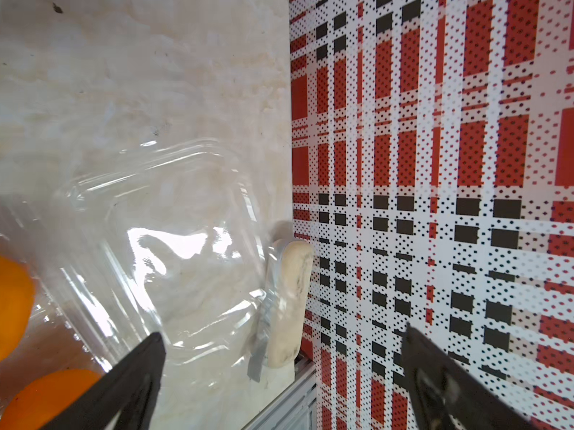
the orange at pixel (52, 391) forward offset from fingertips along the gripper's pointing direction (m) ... 0.037
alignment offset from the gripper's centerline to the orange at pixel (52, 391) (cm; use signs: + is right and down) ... -16.3, 9.7
